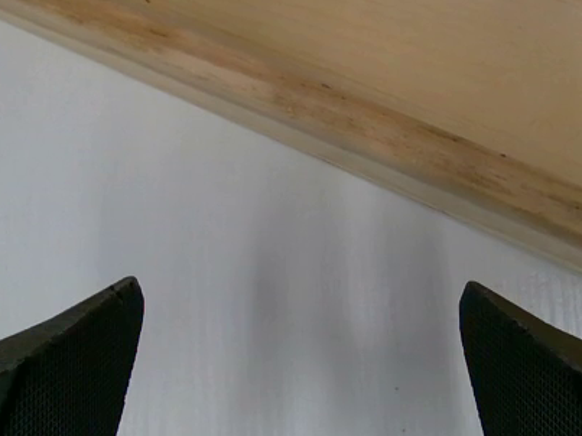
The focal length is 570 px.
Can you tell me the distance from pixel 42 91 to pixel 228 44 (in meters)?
0.098

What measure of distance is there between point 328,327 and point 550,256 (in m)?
0.089

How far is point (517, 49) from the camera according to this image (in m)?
0.226

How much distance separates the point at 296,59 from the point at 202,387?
0.477 feet

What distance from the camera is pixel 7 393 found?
0.085 meters

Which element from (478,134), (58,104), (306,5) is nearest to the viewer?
(478,134)

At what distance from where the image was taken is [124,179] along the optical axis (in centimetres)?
26.1

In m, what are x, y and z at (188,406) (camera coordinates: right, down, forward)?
(-0.043, 0.079, 0.235)

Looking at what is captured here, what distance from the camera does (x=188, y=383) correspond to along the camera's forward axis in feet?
0.776

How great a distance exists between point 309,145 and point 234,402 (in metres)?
0.109

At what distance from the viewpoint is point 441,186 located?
0.600ft

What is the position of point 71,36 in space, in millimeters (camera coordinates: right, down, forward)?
(-89, -73, 233)

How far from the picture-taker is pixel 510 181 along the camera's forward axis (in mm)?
172

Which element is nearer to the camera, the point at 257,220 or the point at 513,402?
the point at 513,402

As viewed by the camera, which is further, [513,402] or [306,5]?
[306,5]

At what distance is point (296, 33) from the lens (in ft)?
0.820

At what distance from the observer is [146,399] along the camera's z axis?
0.786 ft
